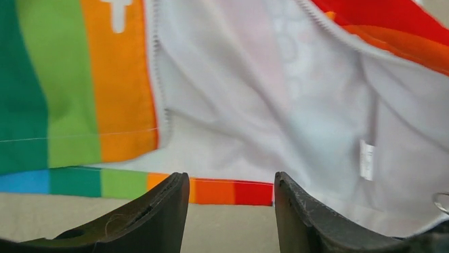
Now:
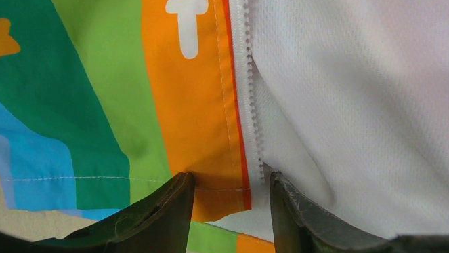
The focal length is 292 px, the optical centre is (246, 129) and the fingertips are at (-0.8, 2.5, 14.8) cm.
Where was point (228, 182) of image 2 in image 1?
[141, 125]
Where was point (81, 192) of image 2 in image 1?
out of view
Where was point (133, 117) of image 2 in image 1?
[65, 77]
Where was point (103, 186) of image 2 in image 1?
[18, 149]
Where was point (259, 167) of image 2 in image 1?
[164, 111]
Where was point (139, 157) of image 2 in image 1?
[61, 115]
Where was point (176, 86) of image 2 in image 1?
[107, 51]
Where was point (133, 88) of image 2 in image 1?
[70, 51]
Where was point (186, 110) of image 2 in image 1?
[113, 68]
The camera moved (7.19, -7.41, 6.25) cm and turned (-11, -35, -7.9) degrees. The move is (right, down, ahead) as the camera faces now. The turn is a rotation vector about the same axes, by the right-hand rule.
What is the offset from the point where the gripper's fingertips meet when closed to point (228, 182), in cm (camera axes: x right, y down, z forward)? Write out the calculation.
Same point in image 1: (141, 125)
Lens distortion: small
With the camera's turn undone = (141, 125) rotated by (11, 35, 7.9) degrees = (331, 65)
Parallax in y = 65 − 182 = -117 px
Pixels from centre = 65 − 129 = -64 px
Depth = (focal length × move down − pixels from centre × move ahead) ÷ parallax = (292 × (-7.41) − (-64) × 6.25) ÷ (-117) = (-2163.72 − (-400)) ÷ (-117) = -1763.72 ÷ (-117) = 15.1 cm
Right of the camera = (x − centre x) × depth ÷ focal length = (228 − 246) × 15.1 ÷ 292 = -0.9 cm
Down from the camera = (y − centre y) × depth ÷ focal length = (182 − 129) × 15.1 ÷ 292 = 2.7 cm
Offset = (right, down, depth) − fingertips = (-0.9, 2.7, 15.1) − (-0.8, 2.5, 14.8) = (-0.1, 0.2, 0.3) cm
Would the fingertips close on that exact spot? yes
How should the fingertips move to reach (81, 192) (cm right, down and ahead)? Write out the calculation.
Same point in image 1: out of view, so can't triangulate
Depth by eye ≈ 17.3 cm
Right of the camera = (x − centre x) × depth ÷ focal length = (81 − 246) × 17.3 ÷ 292 = -9.8 cm
Down from the camera = (y − centre y) × depth ÷ focal length = (192 − 129) × 17.3 ÷ 292 = 3.7 cm
Offset = (right, down, depth) − fingertips = (-9.8, 3.7, 17.3) − (-0.8, 2.5, 14.8) = (-9.0, 1.2, 2.5) cm
Would the fingertips close on that exact spot? no
